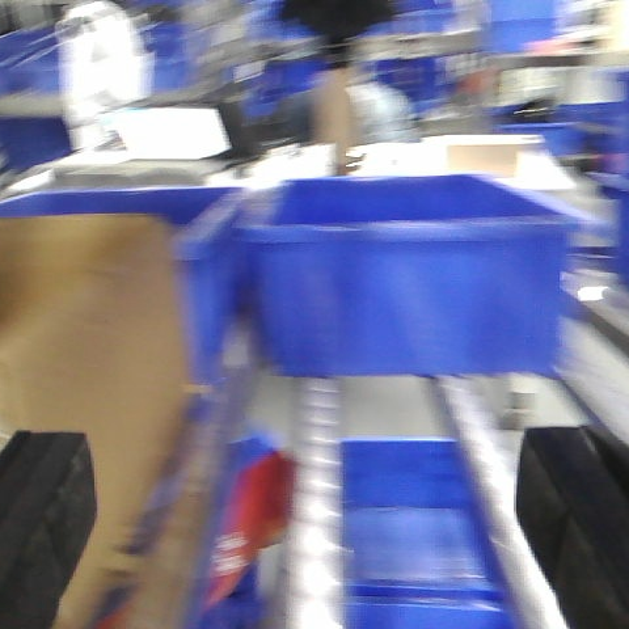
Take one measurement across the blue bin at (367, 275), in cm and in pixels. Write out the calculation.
Real size ~ 30.8 cm
Edge pixels: (257, 276), (560, 274)
Size in the image = sqrt((560 - 257)**2 + (276 - 274)**2) = 303 px
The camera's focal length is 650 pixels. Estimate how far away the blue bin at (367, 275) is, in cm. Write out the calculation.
Depth = focal length * real size / size in the image = 650 * 30.8 / 303 = 66.1 cm
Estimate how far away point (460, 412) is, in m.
0.632
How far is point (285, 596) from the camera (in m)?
0.399
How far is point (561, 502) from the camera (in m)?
0.097
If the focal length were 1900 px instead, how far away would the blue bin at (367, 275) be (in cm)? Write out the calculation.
Depth = focal length * real size / size in the image = 1900 * 30.8 / 303 = 193.1 cm
